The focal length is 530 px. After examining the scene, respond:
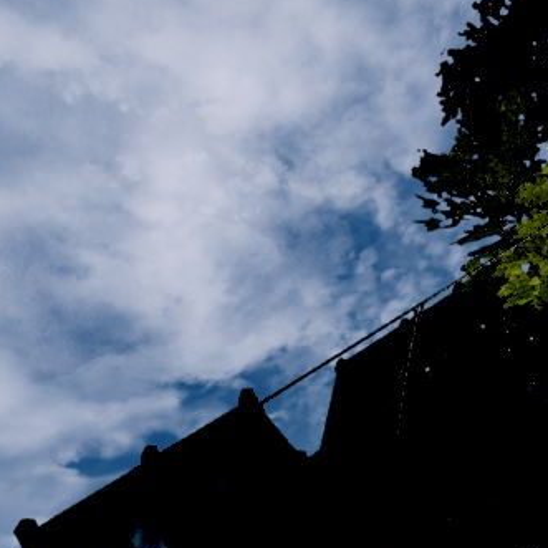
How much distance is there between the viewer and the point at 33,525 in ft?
69.2

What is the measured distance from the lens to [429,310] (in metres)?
31.2

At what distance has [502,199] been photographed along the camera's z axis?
11809 millimetres

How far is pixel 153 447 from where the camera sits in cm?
2347

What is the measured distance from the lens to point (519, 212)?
14.1 meters

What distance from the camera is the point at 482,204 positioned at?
13.0m
